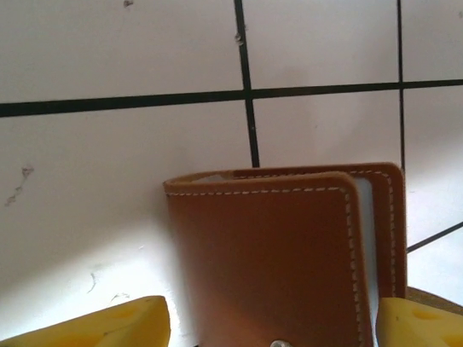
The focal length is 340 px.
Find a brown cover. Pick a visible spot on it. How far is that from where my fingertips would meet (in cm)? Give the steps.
Where the fingertips would meet: pixel (272, 313), depth ≈ 9.4 cm
Brown cover: pixel (270, 237), depth ≈ 9.3 cm
Forward = object depth − fingertip depth = 9.3 − 9.4 = -0.1 cm
Right of the fingertips ≈ -0.1 cm
Down from the fingertips ≈ -2.1 cm
Straight-line distance = √(forward² + right² + down²) = √((-0.1)² + (-0.1)² + (-2.1)²) = 2.1 cm
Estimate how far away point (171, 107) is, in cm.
12.2
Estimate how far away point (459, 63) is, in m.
0.22
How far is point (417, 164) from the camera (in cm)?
20.6
